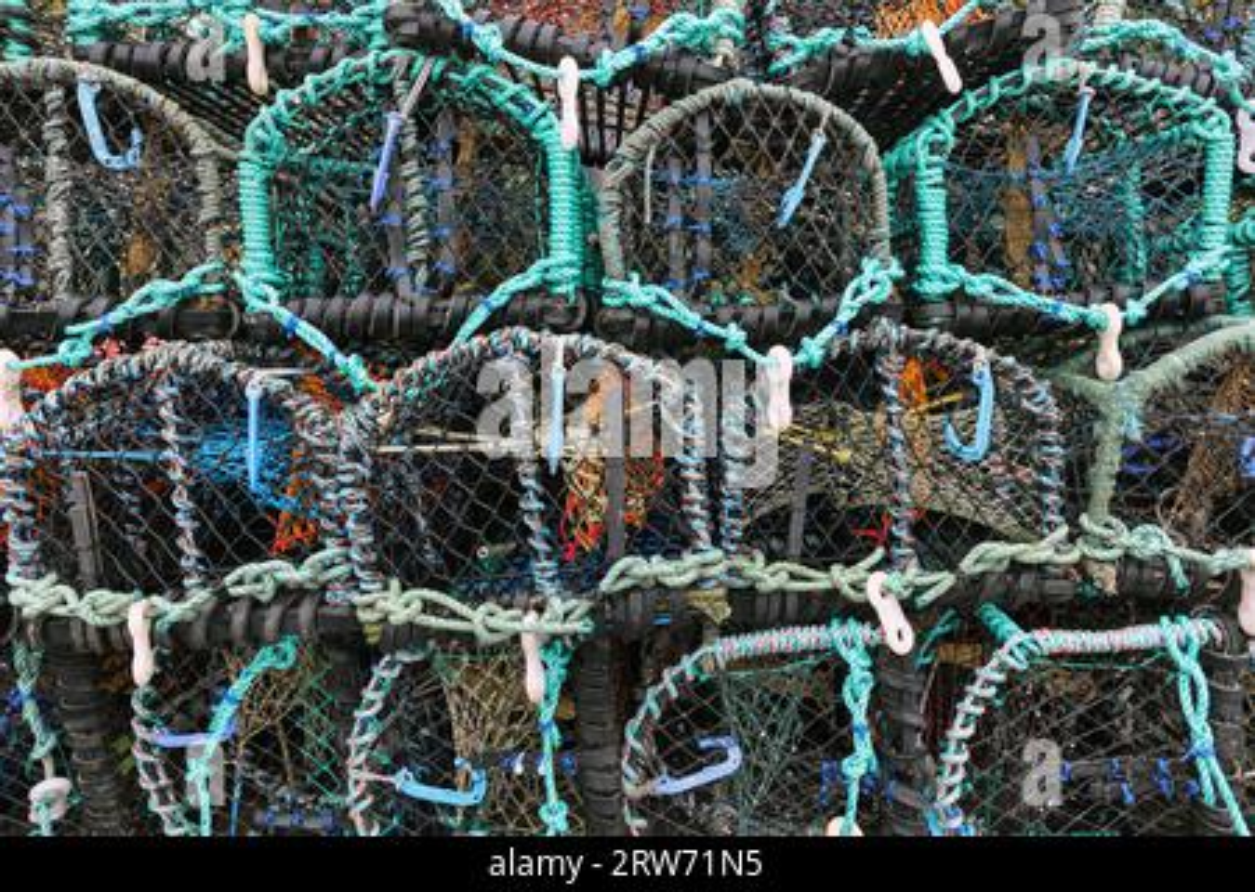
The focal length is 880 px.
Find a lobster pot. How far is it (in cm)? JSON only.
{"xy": [522, 469], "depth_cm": 98.5}
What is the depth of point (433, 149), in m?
1.11
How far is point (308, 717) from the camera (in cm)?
118.1
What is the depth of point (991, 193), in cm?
122.7
